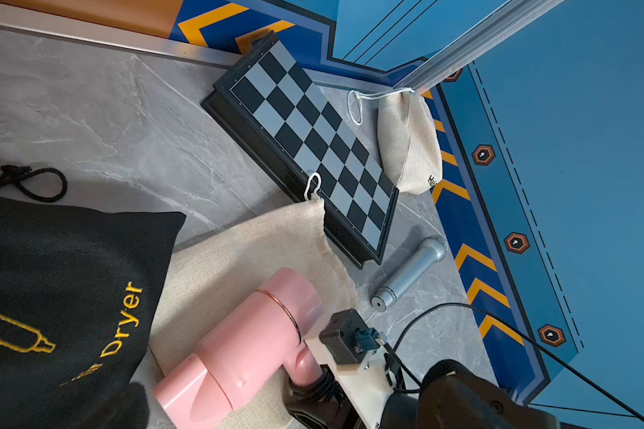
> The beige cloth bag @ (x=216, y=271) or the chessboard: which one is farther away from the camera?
chessboard
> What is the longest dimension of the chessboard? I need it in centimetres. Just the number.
31.4
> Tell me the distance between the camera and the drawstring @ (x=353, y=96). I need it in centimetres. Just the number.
59.1
